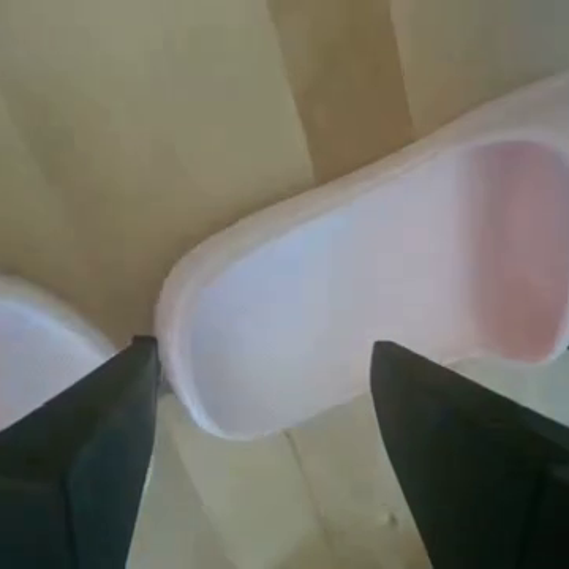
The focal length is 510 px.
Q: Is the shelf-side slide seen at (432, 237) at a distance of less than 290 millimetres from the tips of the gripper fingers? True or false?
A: True.
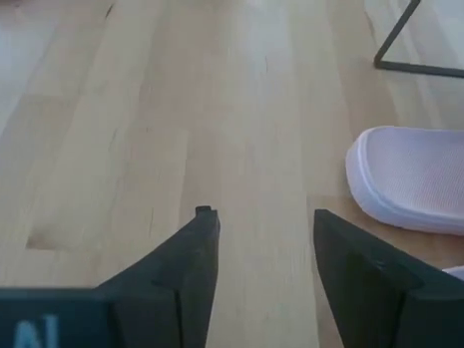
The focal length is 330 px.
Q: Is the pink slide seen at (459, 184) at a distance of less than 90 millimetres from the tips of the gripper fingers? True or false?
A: False.
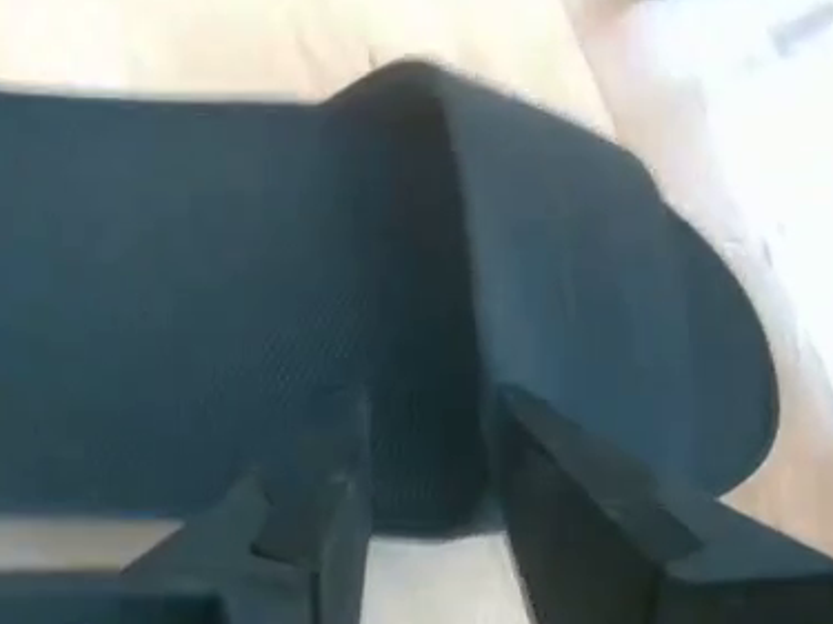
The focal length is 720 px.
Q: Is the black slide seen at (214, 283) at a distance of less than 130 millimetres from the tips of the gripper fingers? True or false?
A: True.
